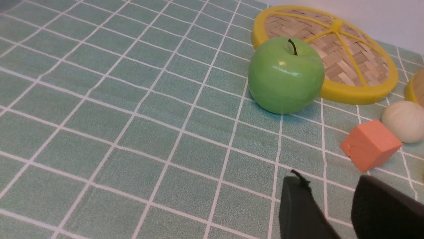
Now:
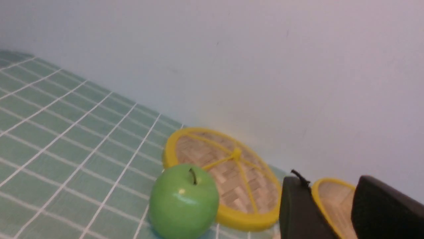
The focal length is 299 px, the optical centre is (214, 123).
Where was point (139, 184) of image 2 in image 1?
[233, 65]
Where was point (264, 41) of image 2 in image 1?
out of view
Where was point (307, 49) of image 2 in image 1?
out of view
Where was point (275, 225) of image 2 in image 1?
[386, 98]
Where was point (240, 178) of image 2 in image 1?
[343, 52]
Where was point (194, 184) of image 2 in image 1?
[295, 54]
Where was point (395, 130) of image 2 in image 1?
out of view
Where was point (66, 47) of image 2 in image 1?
out of view
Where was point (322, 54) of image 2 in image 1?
out of view
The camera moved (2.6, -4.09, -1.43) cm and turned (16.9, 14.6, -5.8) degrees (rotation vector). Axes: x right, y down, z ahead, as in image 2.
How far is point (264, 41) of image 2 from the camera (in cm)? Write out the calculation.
Same point in image 1: out of view, so can't triangulate
Depth by eye ≈ 50.7 cm
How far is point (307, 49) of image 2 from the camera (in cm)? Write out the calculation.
Same point in image 1: out of view, so can't triangulate
Depth by eye ≈ 49.7 cm
